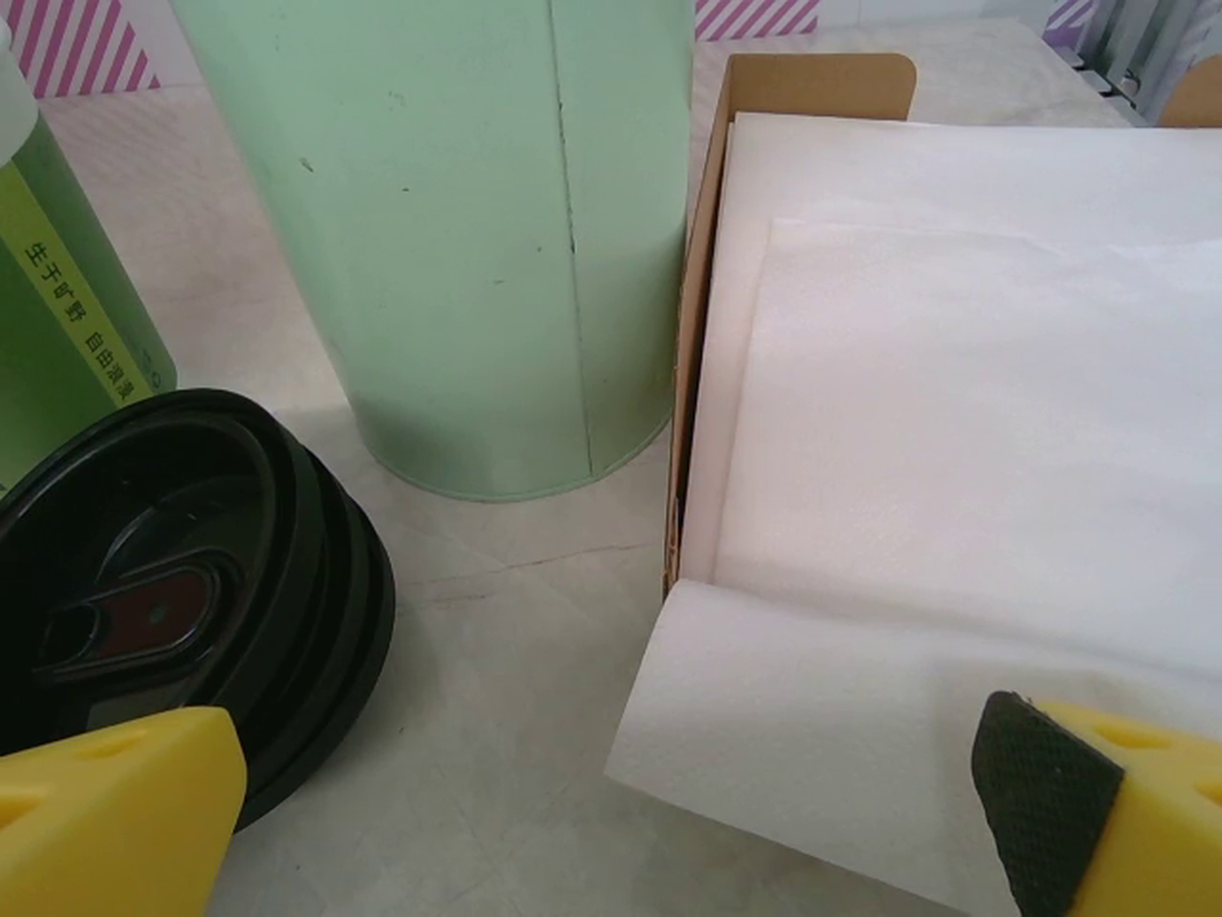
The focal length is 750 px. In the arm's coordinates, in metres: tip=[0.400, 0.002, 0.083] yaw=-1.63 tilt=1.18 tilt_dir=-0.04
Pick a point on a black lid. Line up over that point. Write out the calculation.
Black lid: pixel (182, 583)
Going straight down, the gripper lands at: (621, 797)
Offset right in the picture ≈ -0.091 m
Offset up in the picture ≈ 0.049 m
Picture right, in the arm's axes = (cos(yaw), sin(yaw)) = (cos(-1.63), sin(-1.63)) = (-0.059, -0.998)
Picture up, in the arm's axes = (-sin(yaw), cos(yaw)) = (0.998, -0.059)
Move = offset right * picture right + offset up * picture up = -0.091 * (-0.059, -0.998) + 0.049 * (0.998, -0.059) = (0.054, 0.088) m
New position = tip + move = (0.400, 0.002) + (0.054, 0.088) = (0.454, 0.090) m
Length of the move = sqrt(0.054^2 + 0.088^2) = 0.103 m
Lined up before moving (within 0.02 m)? 0.103 >= 0.02, so no
